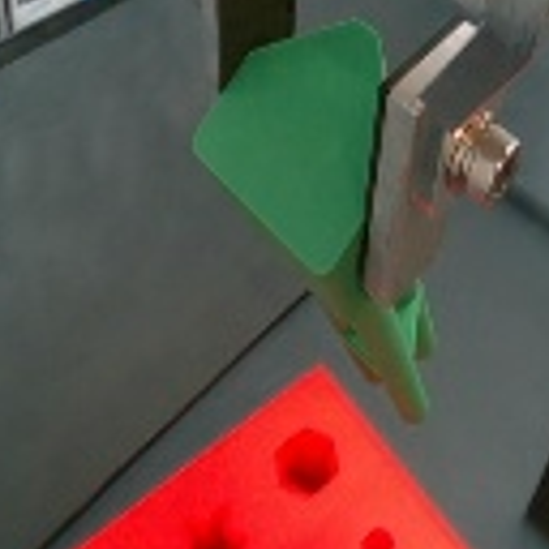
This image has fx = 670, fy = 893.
distance camera to point column 409, row 203 - 11.6 centimetres
point column 469, row 109 distance from lens - 10.8 centimetres
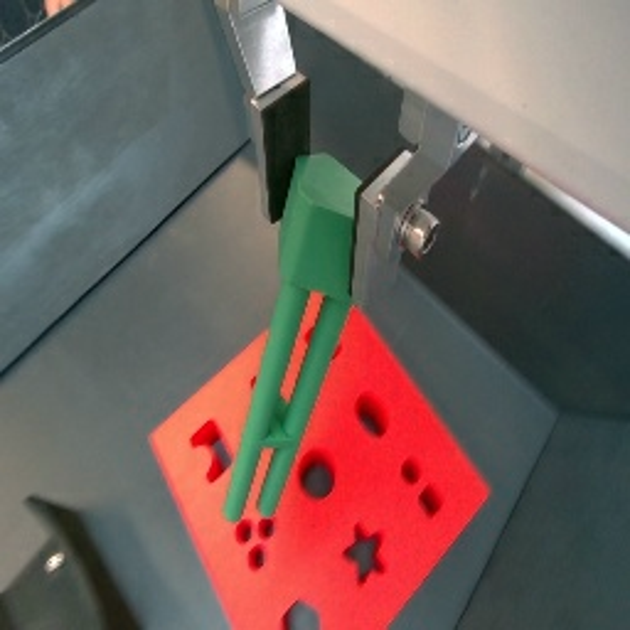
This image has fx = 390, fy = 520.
distance camera to the red board at column 394, row 481 - 35.4 centimetres
point column 476, row 387 distance from lens - 43.5 centimetres
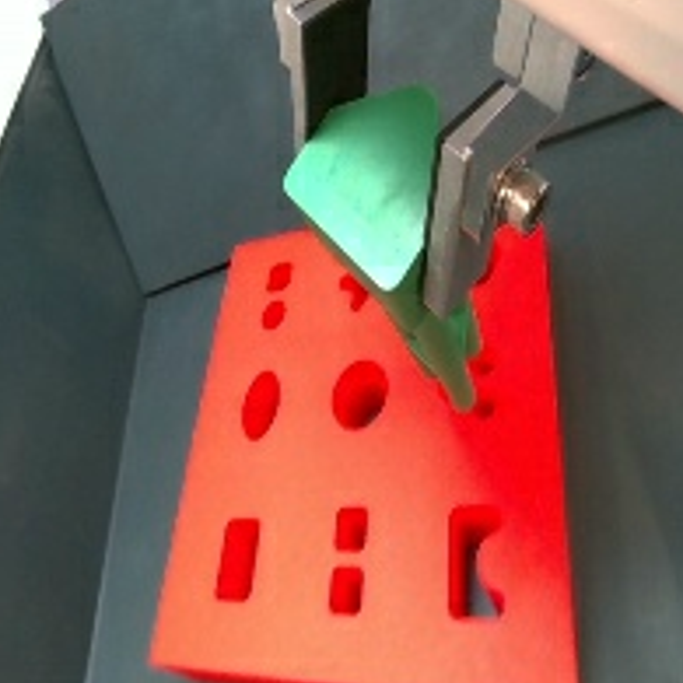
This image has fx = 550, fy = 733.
distance camera to point column 429, row 295 - 13.5 centimetres
the large flat red board at column 369, row 541 distance from lens - 29.8 centimetres
